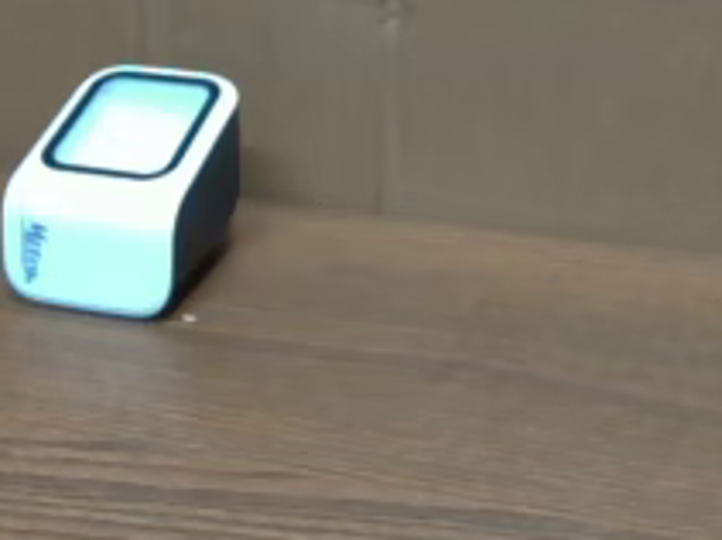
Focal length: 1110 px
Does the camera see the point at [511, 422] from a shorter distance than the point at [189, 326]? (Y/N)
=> Y
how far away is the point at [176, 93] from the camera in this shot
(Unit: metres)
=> Its depth is about 0.574 meters.
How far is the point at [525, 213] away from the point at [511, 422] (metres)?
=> About 0.199 meters.
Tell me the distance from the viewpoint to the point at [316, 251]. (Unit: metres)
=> About 0.611 meters from the camera.
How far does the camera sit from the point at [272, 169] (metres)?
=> It's roughly 0.671 meters from the lens.
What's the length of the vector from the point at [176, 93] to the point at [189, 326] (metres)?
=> They're about 0.125 meters apart.
